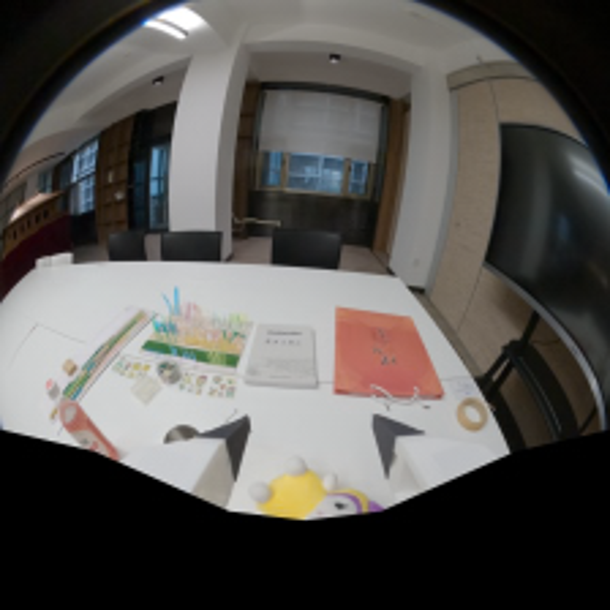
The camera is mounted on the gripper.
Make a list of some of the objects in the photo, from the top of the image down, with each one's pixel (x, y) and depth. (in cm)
white window blind: [292, 121], 355.9 cm
black chair: [290, 246], 174.6 cm
black chair: [175, 246], 146.0 cm
black chair: [129, 246], 158.4 cm
orange paper bag: [371, 349], 65.7 cm
white book: [281, 355], 61.1 cm
tape roll: [477, 404], 46.8 cm
round metal object: [183, 431], 31.9 cm
yellow plush toy: [300, 494], 26.0 cm

